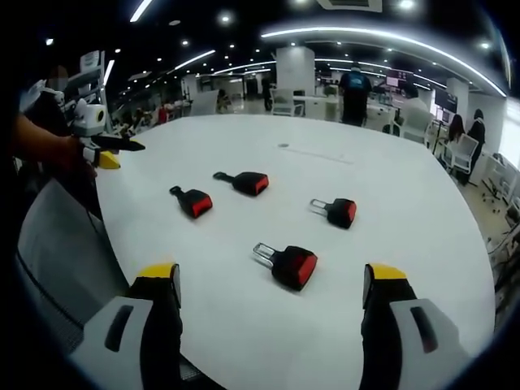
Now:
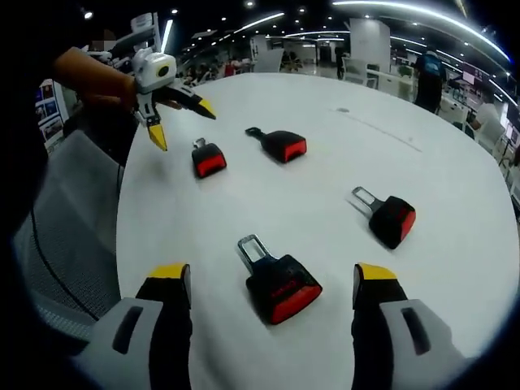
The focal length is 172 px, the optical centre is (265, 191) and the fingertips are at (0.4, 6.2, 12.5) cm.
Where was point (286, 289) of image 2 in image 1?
[298, 262]
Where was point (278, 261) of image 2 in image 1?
[285, 251]
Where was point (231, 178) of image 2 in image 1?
[218, 214]
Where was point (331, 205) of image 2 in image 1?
[298, 215]
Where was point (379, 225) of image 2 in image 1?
[334, 217]
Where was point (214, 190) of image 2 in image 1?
[211, 224]
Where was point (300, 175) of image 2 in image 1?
[269, 202]
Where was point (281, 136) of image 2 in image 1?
[248, 176]
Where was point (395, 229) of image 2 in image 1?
[345, 216]
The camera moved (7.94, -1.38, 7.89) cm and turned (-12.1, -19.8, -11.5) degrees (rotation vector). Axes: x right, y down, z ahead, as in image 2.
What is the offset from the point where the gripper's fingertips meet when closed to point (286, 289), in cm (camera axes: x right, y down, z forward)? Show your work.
Same point in image 1: (298, 262)
Lens distortion: large, but it mostly cancels out here
Without the rotation = (298, 262) rotated by (12.1, 19.8, 11.5) degrees = (349, 239)
Disparity in x = 349 - 286 = 63 px
Pixels from centre = 349 - 265 = 84 px
Depth = (focal length * move right - pixels from centre * move ahead) / disparity = (172 * 7.94 - 84 * 7.89) / 63 = (1365.68 - 662.76) / 63 = 702.92 / 63 = 11.2 cm
Right of the camera ~ 1.5 cm
Down from the camera ~ 7.2 cm
From the fingertips = (right, down, depth) - fingertips = (1.5, 7.2, 11.2) - (0.4, 6.2, 12.5) = (1.1, 1.0, -1.3) cm
Would the fingertips close on that exact spot? maybe
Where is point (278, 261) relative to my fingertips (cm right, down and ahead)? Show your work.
Same point in image 1: (285, 251)
Lens distortion: small
Without the rotation = (285, 251) rotated by (12.1, 19.8, 11.5) degrees = (337, 225)
Disparity in x = 337 - 278 = 59 px
Pixels from centre = 337 - 265 = 72 px
Depth = (focal length * move right - pixels from centre * move ahead) / disparity = (172 * 7.94 - 72 * 7.89) / 59 = (1365.68 - 568.08) / 59 = 797.6 / 59 = 13.5 cm
Right of the camera ~ 1.1 cm
Down from the camera ~ 5.8 cm
From the fingertips = (right, down, depth) - fingertips = (1.1, 5.8, 13.5) - (0.4, 6.2, 12.5) = (0.7, -0.4, 1.0) cm
Would the fingertips close on that exact spot? maybe
